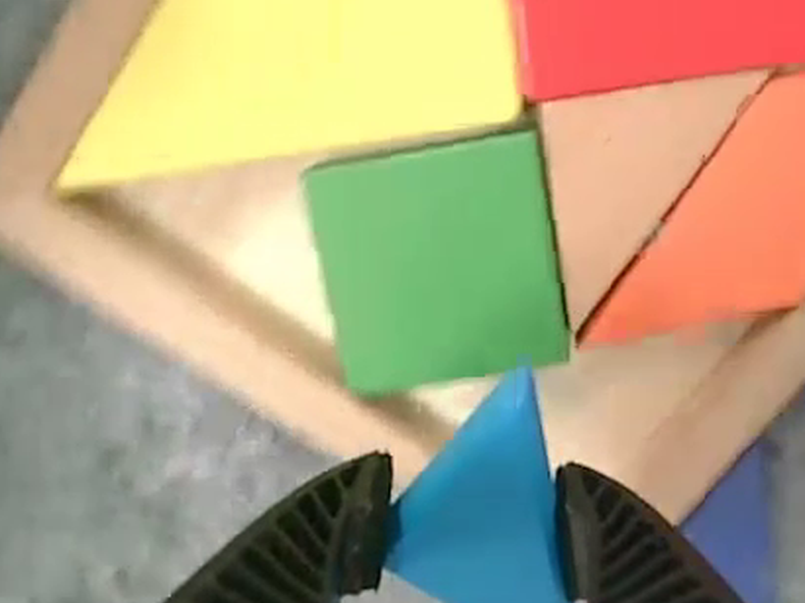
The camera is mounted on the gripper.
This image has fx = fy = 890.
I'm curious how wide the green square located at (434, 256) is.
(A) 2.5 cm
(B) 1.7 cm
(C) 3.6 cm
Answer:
(C)
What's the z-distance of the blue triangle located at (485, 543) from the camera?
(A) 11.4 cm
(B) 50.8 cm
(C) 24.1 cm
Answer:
(A)
